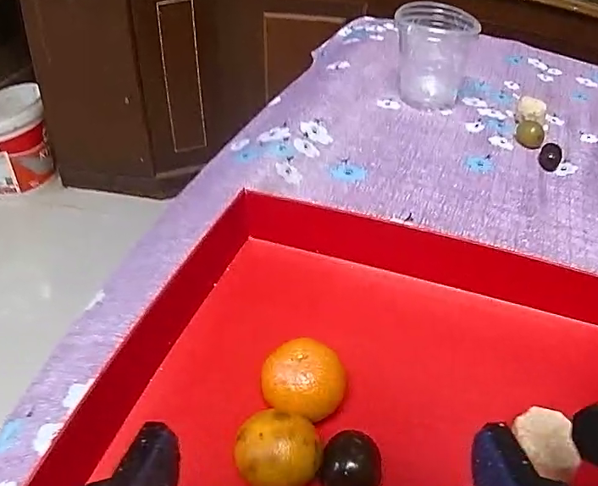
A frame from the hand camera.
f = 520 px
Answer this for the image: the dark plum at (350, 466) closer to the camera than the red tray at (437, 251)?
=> Yes
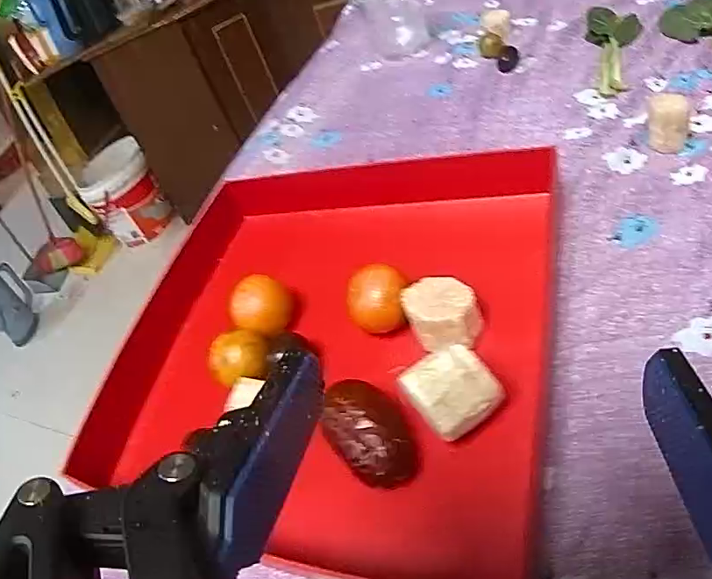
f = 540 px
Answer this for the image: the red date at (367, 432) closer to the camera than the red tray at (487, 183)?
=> Yes
